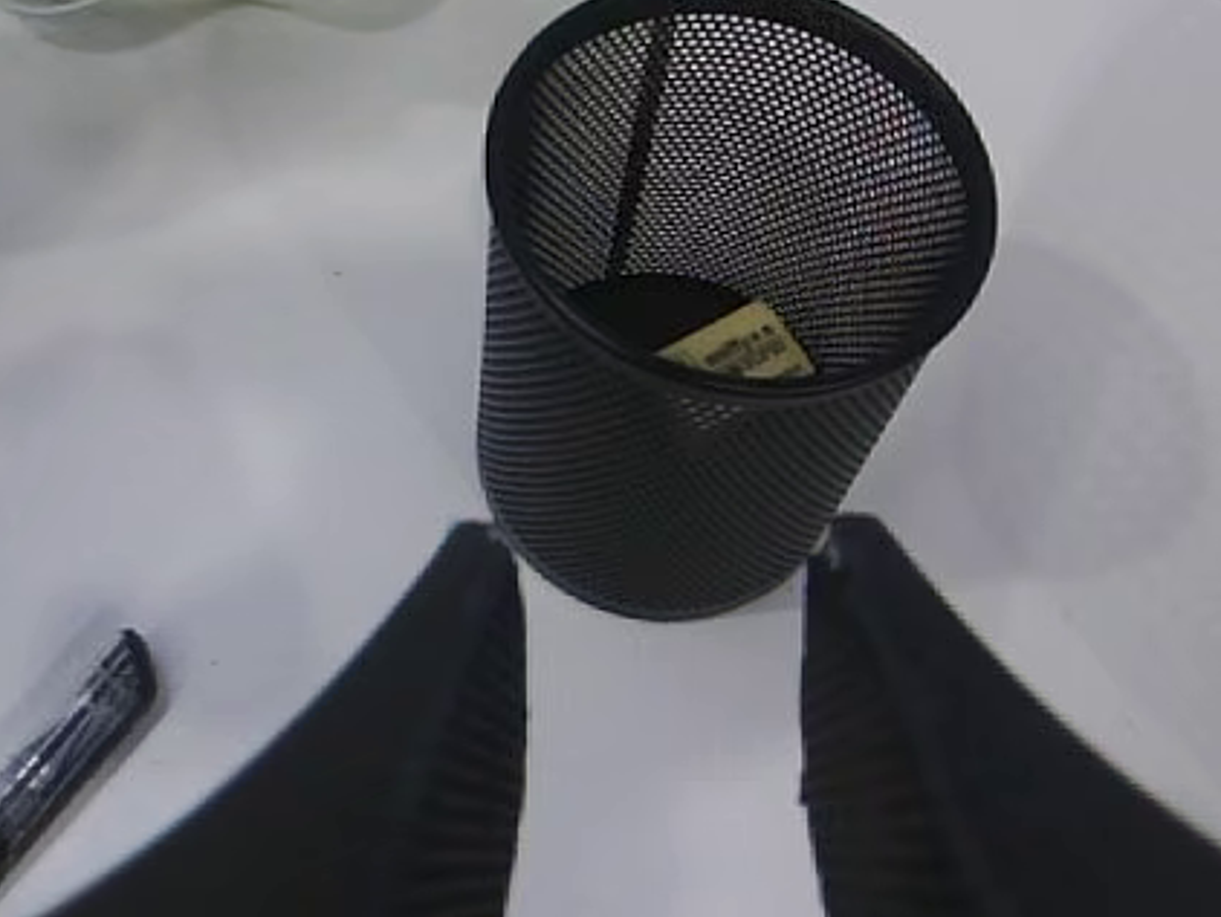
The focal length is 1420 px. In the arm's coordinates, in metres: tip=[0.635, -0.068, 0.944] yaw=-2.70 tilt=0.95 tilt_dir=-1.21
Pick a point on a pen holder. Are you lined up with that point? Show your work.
Pen holder: pixel (730, 302)
Where the gripper would land if lowered straight down: (556, 840)
Offset right in the image ≈ 0.037 m
Offset up in the image ≈ 0.113 m
Image right, in the arm's axes = (cos(yaw), sin(yaw)) = (cos(-2.70), sin(-2.70)) = (-0.904, -0.427)
Image up, in the arm's axes = (-sin(yaw), cos(yaw)) = (0.427, -0.904)
Move = offset right × image right + offset up × image up = 0.037 × (-0.904, -0.427) + 0.113 × (0.427, -0.904) = (0.015, -0.118) m
New position = tip + move = (0.635, -0.068) + (0.015, -0.118) = (0.650, -0.186) m
Distance to move = √(0.015² + (-0.118)²) = 0.119 m
Lined up (within 0.02 m)? 0.119 ≥ 0.02, so no
